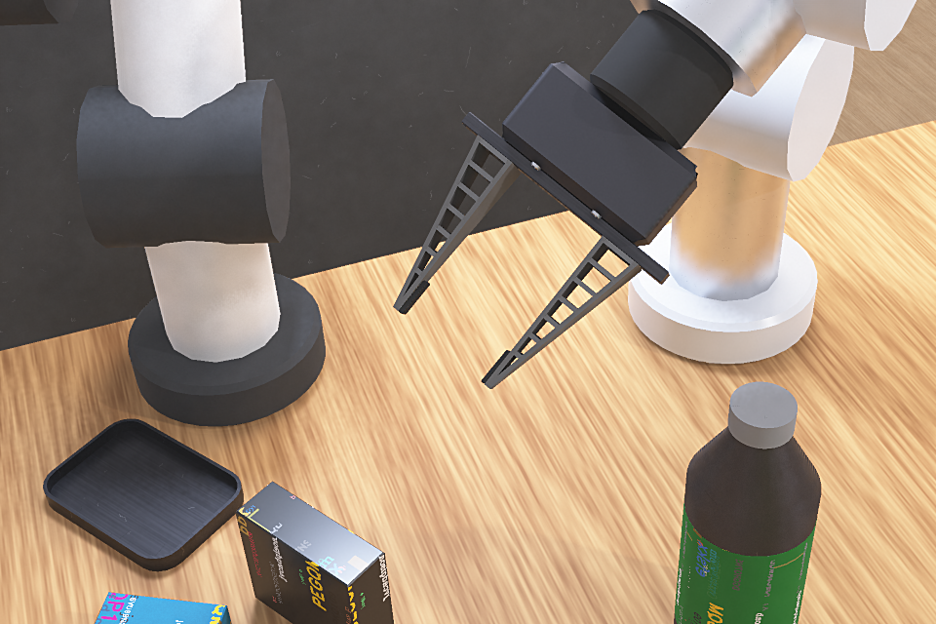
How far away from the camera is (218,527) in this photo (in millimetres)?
785

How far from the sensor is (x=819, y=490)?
2.070 feet

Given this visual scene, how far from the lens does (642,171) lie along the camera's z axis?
57.4cm

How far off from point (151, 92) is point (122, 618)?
286 mm

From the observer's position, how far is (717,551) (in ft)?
2.079

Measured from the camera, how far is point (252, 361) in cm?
84.4

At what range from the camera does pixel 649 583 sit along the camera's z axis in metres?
0.741

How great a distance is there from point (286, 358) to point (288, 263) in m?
0.568

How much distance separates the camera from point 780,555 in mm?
628

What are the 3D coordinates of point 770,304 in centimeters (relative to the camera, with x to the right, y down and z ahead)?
(19.4, -0.5, 86.3)

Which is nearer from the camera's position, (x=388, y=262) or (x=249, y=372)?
(x=249, y=372)

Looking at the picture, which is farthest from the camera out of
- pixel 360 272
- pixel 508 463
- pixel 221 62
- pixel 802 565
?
pixel 360 272

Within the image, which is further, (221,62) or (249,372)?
(249,372)

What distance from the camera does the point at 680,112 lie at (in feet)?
1.866

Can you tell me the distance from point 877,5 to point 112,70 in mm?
821

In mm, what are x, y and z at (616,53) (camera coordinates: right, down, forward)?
(64, -111, 576)

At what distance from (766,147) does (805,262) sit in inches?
6.01
